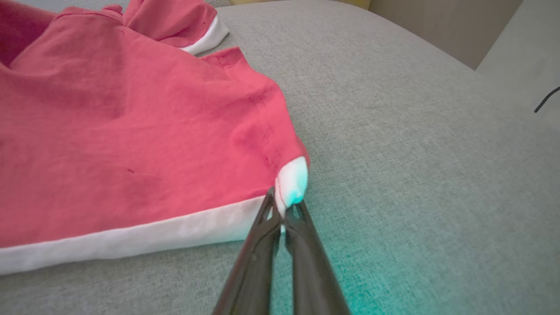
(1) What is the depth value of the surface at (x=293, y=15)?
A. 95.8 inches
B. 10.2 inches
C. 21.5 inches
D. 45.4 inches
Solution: B
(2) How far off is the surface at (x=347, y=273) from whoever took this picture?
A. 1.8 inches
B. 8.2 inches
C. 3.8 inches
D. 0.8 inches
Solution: C
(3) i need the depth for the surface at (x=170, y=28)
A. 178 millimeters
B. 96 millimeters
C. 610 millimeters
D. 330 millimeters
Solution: A
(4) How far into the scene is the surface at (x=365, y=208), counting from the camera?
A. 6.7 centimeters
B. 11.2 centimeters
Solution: B
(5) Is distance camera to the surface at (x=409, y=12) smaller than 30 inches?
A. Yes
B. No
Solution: A
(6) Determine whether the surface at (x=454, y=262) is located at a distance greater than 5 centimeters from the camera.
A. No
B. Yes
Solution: B
